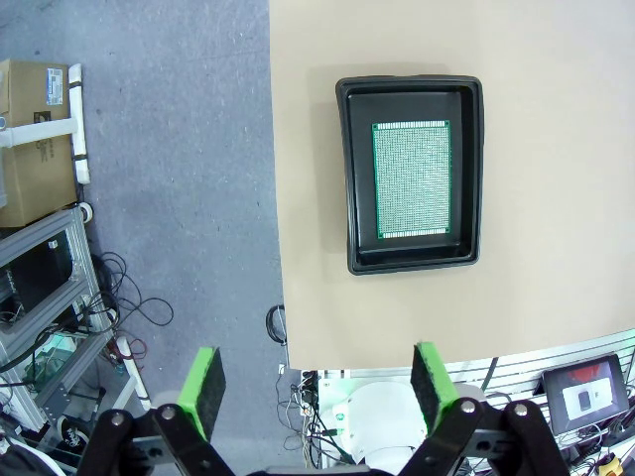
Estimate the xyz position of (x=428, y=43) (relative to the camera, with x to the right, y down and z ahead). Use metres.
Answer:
(0.109, -0.198, 0.304)

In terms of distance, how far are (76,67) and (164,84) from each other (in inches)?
16.01

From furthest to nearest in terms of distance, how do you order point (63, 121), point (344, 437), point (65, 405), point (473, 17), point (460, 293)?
point (63, 121) → point (65, 405) → point (344, 437) → point (460, 293) → point (473, 17)

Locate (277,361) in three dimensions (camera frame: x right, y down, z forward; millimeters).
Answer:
(-180, 532, 1532)

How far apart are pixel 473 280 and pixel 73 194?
145.2 cm

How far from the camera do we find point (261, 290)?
1394 mm

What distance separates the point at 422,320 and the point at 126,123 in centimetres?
124.4

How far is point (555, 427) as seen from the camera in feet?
1.777

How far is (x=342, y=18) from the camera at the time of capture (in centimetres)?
29.8

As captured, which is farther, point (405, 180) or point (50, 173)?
point (50, 173)

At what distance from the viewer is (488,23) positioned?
0.956 ft

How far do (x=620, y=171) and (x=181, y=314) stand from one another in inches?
60.64

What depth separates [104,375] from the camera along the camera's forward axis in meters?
1.611

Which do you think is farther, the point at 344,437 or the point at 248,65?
the point at 248,65

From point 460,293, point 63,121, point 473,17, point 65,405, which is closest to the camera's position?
point 473,17

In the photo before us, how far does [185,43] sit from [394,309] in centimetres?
114.5

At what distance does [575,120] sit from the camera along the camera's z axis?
32.1 centimetres

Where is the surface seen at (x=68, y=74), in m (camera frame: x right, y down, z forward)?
(-0.980, -0.661, 1.050)

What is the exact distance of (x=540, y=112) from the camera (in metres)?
0.322

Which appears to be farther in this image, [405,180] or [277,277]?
[277,277]

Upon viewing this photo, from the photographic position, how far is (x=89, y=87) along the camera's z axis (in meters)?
1.095

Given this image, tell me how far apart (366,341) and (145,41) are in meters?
1.250

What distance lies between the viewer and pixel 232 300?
4.644ft
